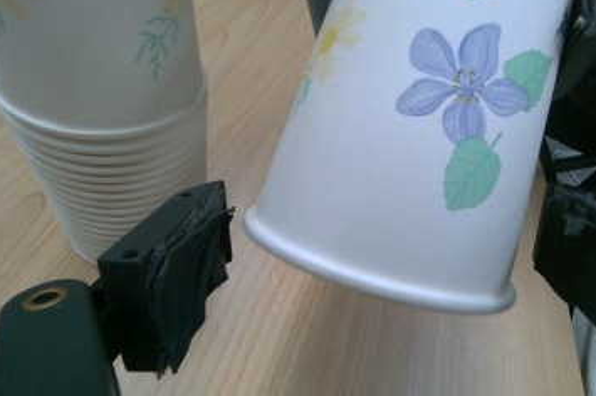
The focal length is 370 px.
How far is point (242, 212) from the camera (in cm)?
23.8
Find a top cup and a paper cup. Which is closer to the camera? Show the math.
Top cup: at (94, 56), depth ≈ 10.6 cm
Paper cup: at (388, 208), depth ≈ 6.8 cm
Depths: 6.8 < 10.6
Closer: paper cup
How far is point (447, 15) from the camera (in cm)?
6.9
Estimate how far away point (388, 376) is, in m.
0.199
